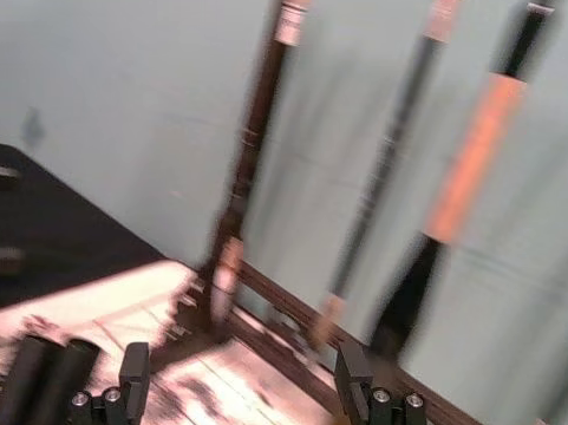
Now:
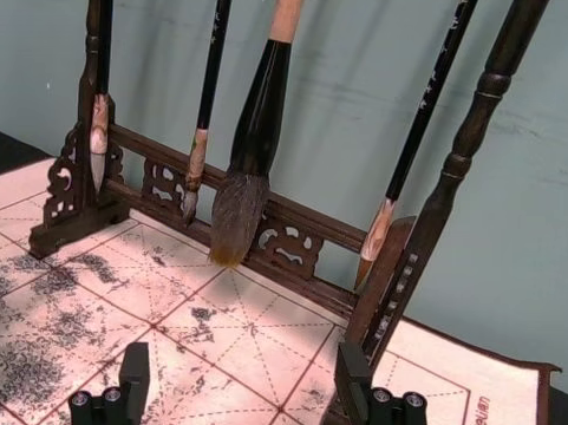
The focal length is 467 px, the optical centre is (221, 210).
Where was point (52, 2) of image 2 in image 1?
[193, 124]
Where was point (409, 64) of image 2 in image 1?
[565, 247]
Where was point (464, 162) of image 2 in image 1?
out of view
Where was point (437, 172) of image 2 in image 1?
out of view
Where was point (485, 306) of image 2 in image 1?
out of view
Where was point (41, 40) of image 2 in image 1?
[177, 154]
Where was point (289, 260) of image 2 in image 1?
out of view
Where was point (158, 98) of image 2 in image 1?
[282, 227]
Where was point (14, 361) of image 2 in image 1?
out of view
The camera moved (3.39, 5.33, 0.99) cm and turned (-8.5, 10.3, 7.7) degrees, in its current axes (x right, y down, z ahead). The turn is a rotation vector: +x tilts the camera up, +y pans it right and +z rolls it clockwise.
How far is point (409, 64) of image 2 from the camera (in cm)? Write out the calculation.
In image 1: (565, 247)
Lens distortion: small
With the camera's turn undone = (565, 247) rotated by (8.5, -10.3, -7.7) degrees = (448, 141)
Disparity in y = 141 − 64 = 77 px
Pixels from centre = 141 − 210 = -69 px
Depth = (focal length × move down − pixels from centre × move ahead) ÷ disparity = (467 × 5.33 − (-69) × 0.99) ÷ 77 = (2489.11 − (-68.31)) ÷ 77 = 2557.42 ÷ 77 = 33.2 cm
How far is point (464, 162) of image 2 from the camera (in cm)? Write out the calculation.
In image 1: out of view, so can't triangulate
Depth ≈ 22.4 cm
